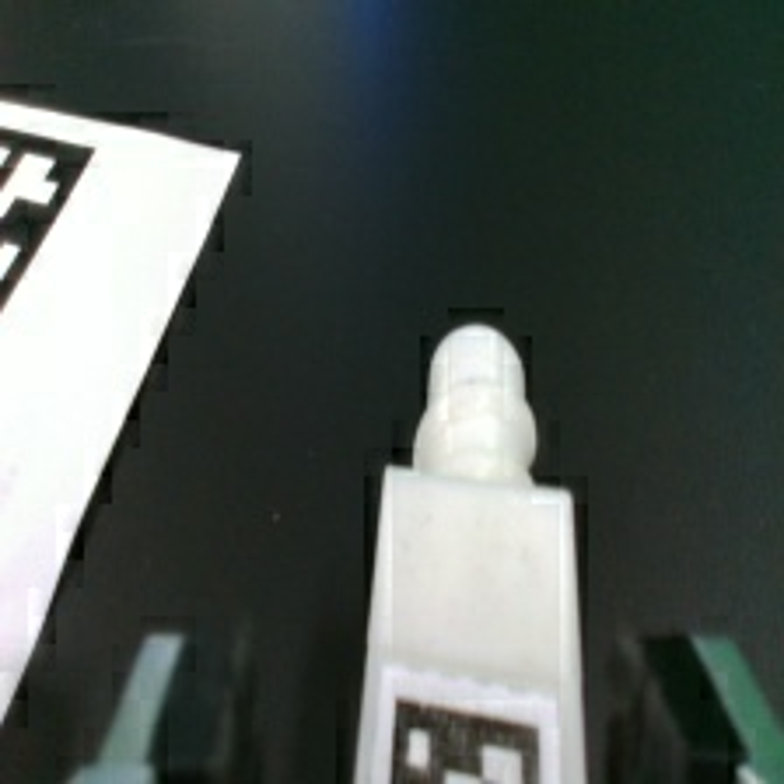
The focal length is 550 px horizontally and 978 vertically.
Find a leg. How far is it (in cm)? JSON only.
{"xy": [470, 579], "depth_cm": 8.4}
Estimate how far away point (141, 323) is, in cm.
15.4
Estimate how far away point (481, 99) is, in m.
0.191
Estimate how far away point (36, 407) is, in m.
0.143
